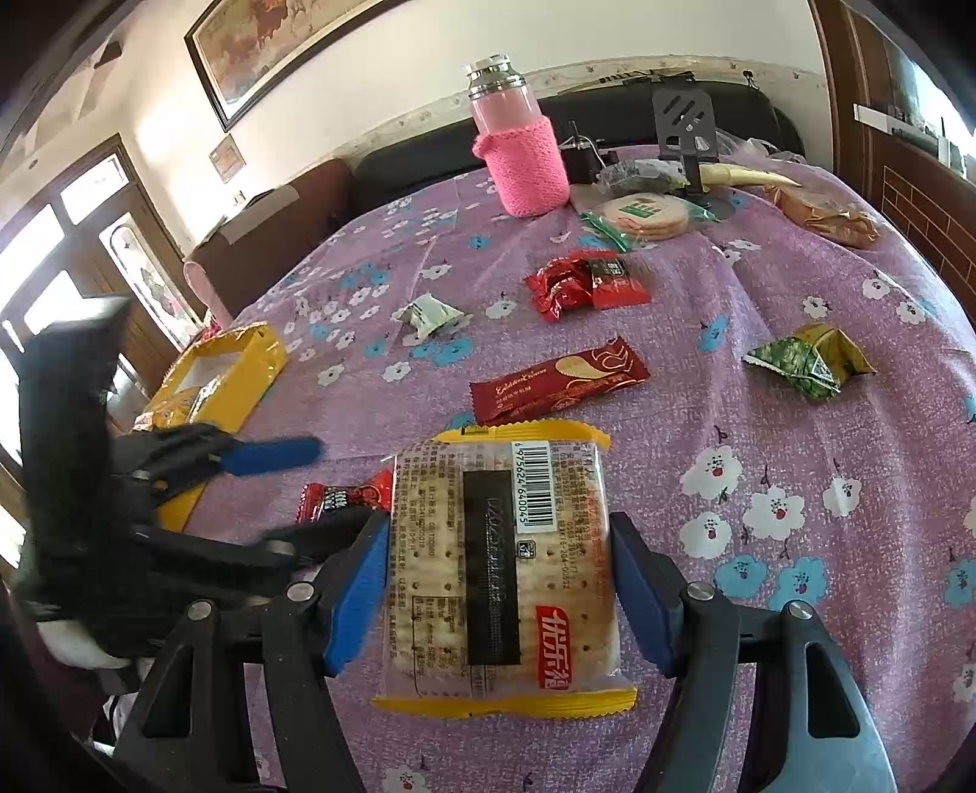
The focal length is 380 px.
Query: A crop window starts centred on the image; to move it farther from the green packet @ (818, 356), should it slide right or left? Return JSON.
Result: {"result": "left"}
Query: Would denying that the green packet @ (818, 356) is to the left of the pink bottle @ (516, 144) be a mistake? Return JSON.
Result: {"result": "no"}
Query: Suppose a cable pulls the green packet @ (818, 356) and the pink bottle @ (516, 144) toward the lens at the same speed. Does the pink bottle @ (516, 144) arrive first? Return JSON.
Result: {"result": "no"}
